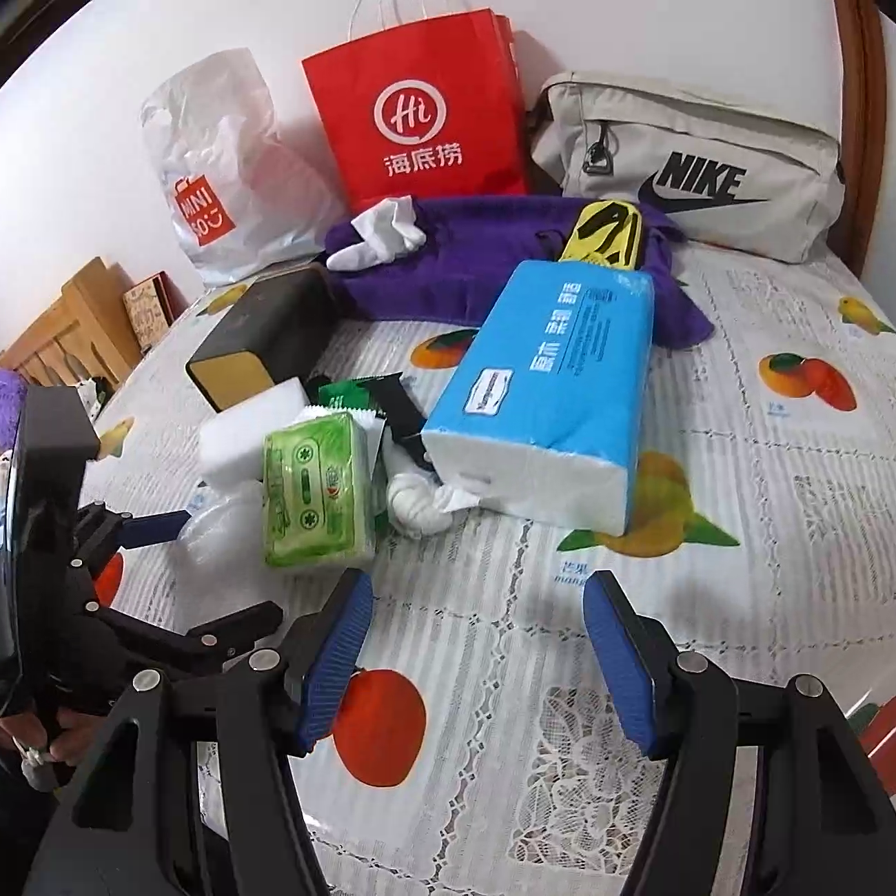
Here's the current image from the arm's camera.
Q1. An arrow in the image starts at the blue tissue pack at (536, 421) and ends at the green tissue pack at (318, 517). Ignoring vertical movement, which way does it point, left or right?
A) right
B) left
A1. B)

Q2. To move the Nike bag at (743, 178) farther from the frame's centre, would a left or right pan of the camera help?
A) right
B) left
A2. B)

Q3. Counting the blue tissue pack at (536, 421) and the green tissue pack at (318, 517), how many lie further right in the image than the green tissue pack at (318, 517): none or one?
A) one
B) none
A3. A)

